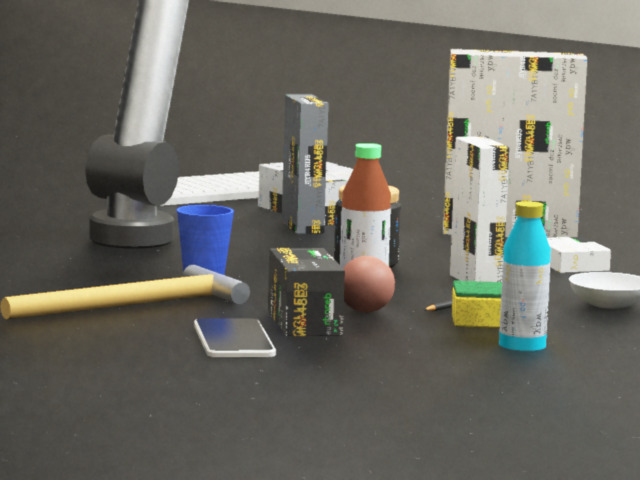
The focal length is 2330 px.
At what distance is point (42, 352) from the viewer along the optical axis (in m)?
2.51

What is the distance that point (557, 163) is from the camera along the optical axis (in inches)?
126.18

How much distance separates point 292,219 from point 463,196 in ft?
1.24

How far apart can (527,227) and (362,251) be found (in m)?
0.28

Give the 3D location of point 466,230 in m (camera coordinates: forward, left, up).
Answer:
(2.909, -0.183, 0.012)

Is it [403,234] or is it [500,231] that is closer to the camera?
[500,231]

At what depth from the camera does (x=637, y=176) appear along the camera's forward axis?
3.77m

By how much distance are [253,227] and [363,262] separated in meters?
0.54

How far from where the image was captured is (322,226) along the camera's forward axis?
3211mm

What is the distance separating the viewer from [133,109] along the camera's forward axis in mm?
3075

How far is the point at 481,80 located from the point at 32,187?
735 millimetres

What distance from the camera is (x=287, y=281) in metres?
2.60

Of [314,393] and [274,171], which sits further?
[274,171]

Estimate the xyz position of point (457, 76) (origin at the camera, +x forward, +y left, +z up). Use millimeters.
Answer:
(3186, -188, 224)

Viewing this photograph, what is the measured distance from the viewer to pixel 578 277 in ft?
9.36

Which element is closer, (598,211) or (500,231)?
(500,231)

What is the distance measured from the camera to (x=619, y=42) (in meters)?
5.67
